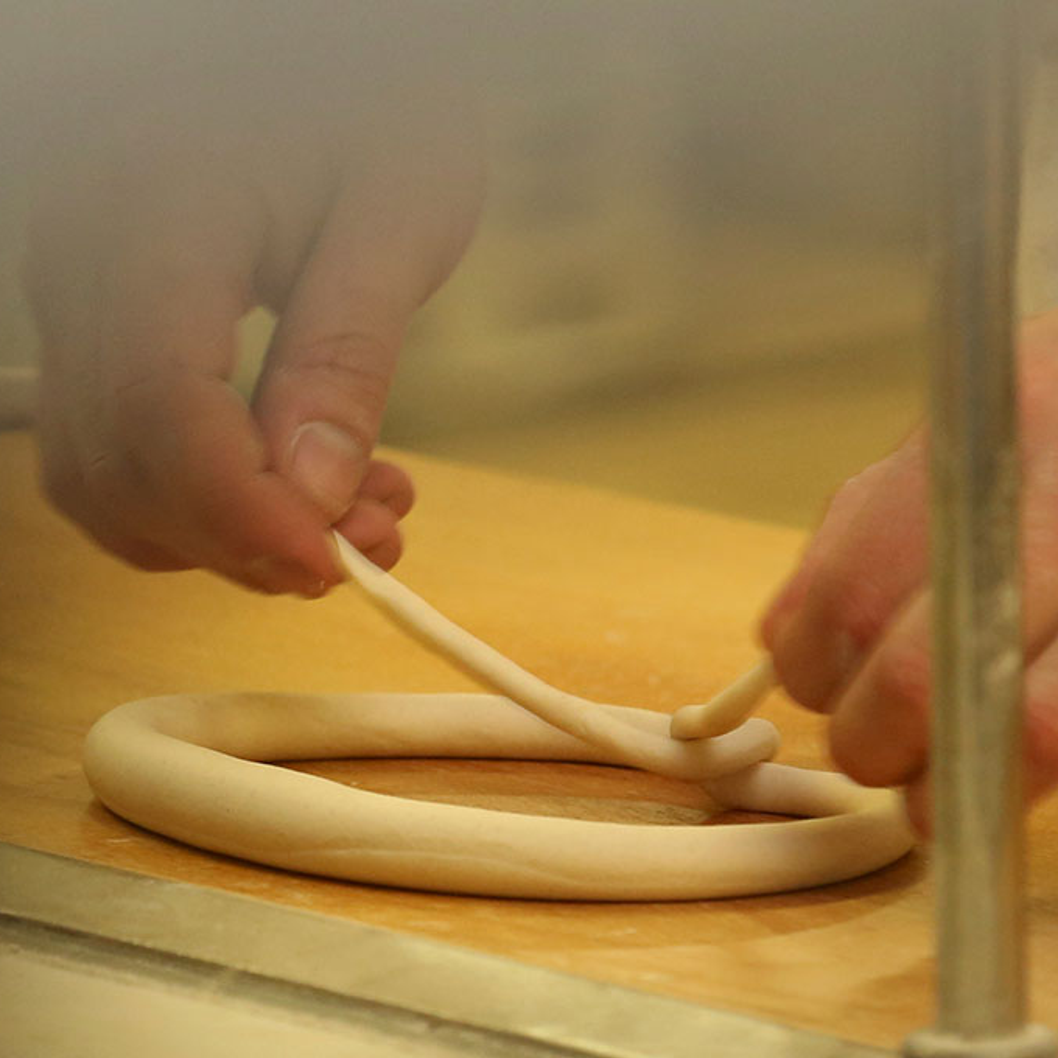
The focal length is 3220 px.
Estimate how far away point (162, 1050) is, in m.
0.623
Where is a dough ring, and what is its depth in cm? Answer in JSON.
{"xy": [481, 848], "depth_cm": 73.6}
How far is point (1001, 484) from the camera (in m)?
0.564
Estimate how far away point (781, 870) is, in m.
0.748
